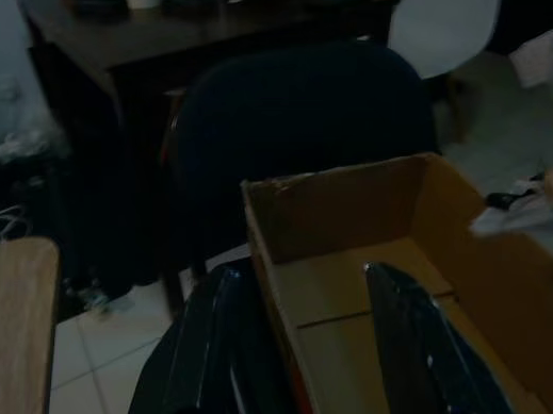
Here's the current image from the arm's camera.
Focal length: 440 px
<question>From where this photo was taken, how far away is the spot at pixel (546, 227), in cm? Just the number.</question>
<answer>26.8</answer>
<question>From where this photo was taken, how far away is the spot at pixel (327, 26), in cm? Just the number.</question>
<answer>91.2</answer>
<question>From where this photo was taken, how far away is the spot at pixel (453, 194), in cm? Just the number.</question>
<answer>64.4</answer>
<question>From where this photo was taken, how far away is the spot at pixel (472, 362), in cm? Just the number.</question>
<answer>7.4</answer>
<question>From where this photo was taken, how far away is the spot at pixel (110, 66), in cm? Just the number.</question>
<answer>69.8</answer>
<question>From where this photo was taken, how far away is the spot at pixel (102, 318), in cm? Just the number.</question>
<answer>115.6</answer>
